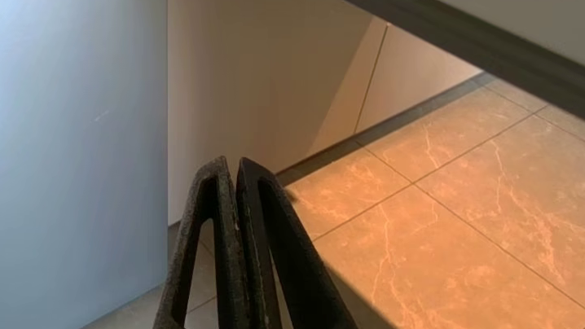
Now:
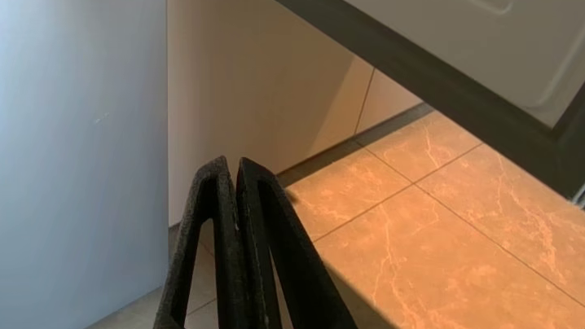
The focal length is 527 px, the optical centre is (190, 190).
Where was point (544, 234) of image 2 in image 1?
[543, 235]
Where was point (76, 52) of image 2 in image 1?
[77, 50]
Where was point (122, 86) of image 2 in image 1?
[122, 85]
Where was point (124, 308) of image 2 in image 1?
[123, 306]
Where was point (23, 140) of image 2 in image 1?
[23, 138]
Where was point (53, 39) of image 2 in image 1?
[53, 37]
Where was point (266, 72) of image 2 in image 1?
[267, 72]
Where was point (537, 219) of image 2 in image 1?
[536, 219]
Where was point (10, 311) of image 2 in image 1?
[9, 309]
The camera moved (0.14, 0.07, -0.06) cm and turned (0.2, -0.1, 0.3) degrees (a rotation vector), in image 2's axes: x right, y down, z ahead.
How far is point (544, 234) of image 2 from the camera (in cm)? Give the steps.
Match in image 1: (543, 235)
Lens distortion: small
Without the rotation = (543, 235) rotated by (-0.2, 0.1, -0.3) degrees = (545, 235)
Shift in x = 545 − 544 = 1 px, too small to triangulate
Depth by eye ≈ 121.3 cm
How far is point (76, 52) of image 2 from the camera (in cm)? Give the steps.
Match in image 1: (77, 50)
Lens distortion: small
Without the rotation = (77, 50) rotated by (-0.2, 0.1, -0.3) degrees = (77, 53)
Shift in x = 77 − 76 = 1 px, too small to triangulate
Depth by eye ≈ 65.8 cm
